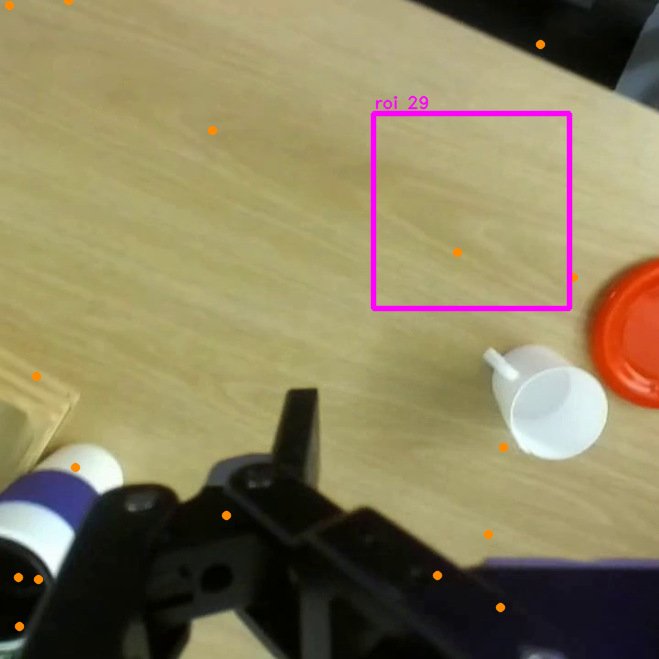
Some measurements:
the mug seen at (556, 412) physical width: 74 mm
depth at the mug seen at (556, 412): 506 mm
